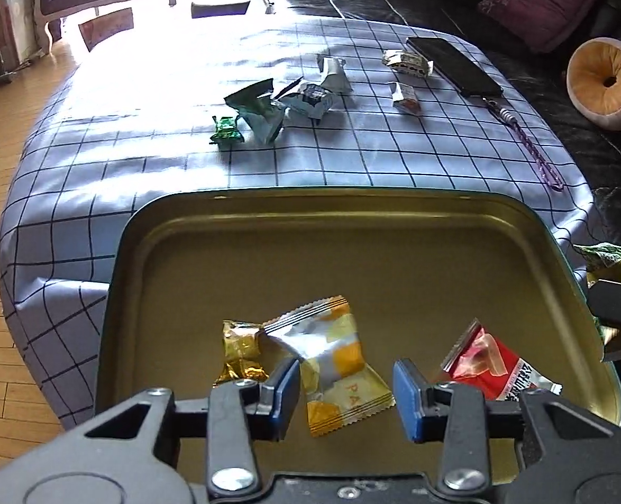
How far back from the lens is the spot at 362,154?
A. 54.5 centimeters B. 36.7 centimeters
B
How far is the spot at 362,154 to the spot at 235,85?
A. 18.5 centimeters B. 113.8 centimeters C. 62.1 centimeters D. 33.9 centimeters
A
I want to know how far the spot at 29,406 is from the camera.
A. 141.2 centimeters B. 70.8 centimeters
B
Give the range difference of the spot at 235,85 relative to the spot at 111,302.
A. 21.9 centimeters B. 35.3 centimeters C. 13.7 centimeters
A
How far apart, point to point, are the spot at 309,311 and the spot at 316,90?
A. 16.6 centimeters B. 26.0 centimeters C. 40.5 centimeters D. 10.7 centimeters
B
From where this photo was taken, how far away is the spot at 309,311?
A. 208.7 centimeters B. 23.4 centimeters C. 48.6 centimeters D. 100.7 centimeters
B
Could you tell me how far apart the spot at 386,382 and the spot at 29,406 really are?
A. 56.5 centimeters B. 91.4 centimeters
B
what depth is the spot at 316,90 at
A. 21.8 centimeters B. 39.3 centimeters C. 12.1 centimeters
B
